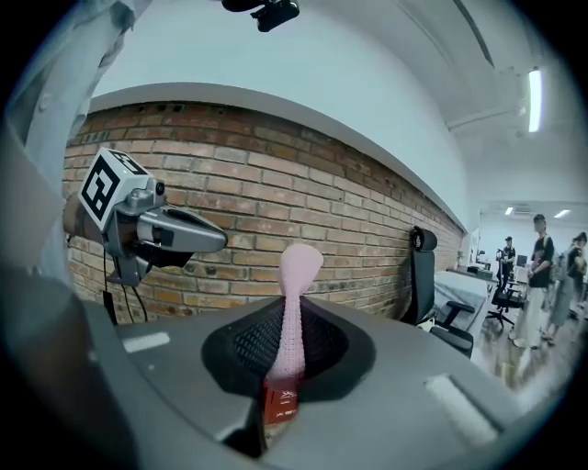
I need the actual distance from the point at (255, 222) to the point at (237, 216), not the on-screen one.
I get 6.8 centimetres.
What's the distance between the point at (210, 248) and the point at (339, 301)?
~67.1 centimetres
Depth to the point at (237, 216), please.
It's about 46.1 centimetres away.
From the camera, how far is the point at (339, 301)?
The depth is 63.4 centimetres.
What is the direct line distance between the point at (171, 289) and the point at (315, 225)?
Somewhere around 61.3 centimetres.
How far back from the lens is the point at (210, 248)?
Approximately 15.6 centimetres.
